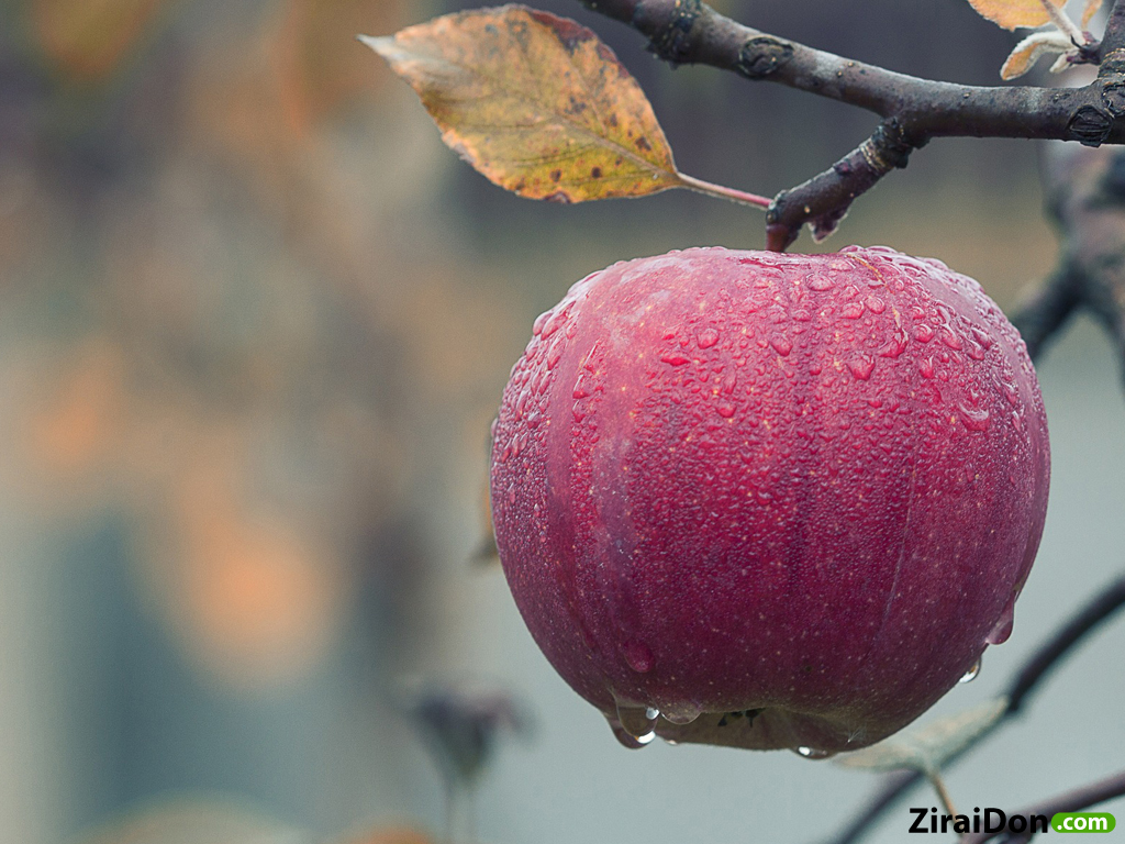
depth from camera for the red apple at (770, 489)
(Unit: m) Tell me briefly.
0.234 metres or so.
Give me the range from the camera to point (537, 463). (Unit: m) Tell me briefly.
About 0.247 metres.
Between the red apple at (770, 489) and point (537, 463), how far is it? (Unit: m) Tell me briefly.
It comes to 0.036 metres.
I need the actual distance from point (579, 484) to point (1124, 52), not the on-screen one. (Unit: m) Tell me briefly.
Around 0.094 metres.
